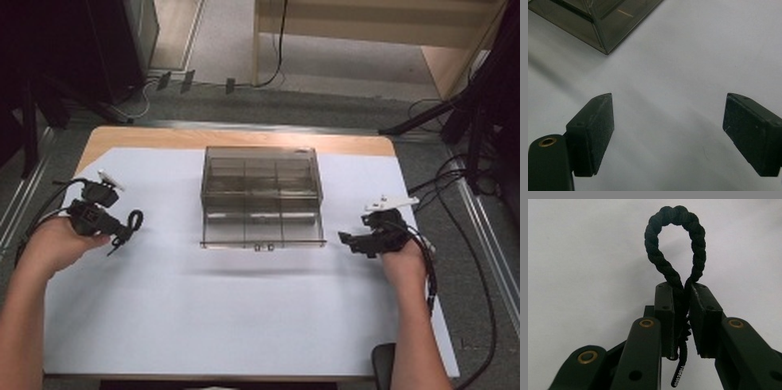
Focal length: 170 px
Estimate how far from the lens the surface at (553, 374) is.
Around 132 mm.

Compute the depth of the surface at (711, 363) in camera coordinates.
Around 145 mm.

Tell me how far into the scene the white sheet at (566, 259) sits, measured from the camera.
Around 130 mm.

